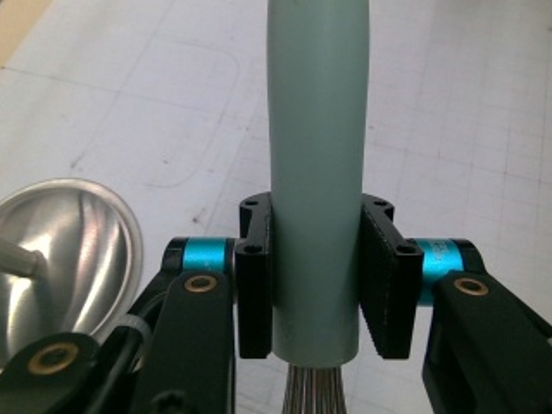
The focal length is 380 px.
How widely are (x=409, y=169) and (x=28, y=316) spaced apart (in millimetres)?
286

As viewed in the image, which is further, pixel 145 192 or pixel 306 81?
pixel 145 192

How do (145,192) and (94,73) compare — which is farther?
(94,73)

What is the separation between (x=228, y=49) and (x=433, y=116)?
0.625 feet

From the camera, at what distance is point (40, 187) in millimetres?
295

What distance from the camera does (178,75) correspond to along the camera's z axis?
1.102ft

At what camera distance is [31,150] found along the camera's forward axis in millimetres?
315

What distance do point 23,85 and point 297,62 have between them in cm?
37.0

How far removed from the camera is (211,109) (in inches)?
12.52

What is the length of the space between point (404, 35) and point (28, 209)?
347mm

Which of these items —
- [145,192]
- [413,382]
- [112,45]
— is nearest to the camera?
[413,382]

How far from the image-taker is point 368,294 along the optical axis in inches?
3.23

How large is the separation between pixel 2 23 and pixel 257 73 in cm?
28.1

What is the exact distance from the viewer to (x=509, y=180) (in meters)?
0.272

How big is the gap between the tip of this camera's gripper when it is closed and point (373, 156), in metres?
0.192

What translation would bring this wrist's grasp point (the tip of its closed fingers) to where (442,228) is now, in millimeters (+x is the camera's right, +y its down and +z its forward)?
(107, 8, 147)

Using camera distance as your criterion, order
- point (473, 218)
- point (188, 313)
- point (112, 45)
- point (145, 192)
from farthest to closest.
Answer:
point (112, 45)
point (145, 192)
point (473, 218)
point (188, 313)

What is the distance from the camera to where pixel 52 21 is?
37.9cm

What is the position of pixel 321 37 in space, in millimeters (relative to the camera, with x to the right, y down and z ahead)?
(9, -34, 75)

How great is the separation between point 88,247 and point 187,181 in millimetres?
85

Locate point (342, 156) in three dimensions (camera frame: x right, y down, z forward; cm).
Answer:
(1.4, -1.1, 7.8)

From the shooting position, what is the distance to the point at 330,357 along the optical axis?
88mm

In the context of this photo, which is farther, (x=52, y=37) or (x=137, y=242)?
(x=52, y=37)

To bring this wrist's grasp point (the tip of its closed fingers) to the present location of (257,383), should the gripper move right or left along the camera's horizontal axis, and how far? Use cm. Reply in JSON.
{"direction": "left", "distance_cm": 2.1}

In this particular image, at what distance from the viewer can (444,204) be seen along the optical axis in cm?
26.8

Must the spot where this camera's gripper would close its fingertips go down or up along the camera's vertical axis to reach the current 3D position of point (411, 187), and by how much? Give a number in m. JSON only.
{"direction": "up", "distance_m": 0.022}

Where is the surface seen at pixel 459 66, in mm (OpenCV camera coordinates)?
(156, -120, 317)
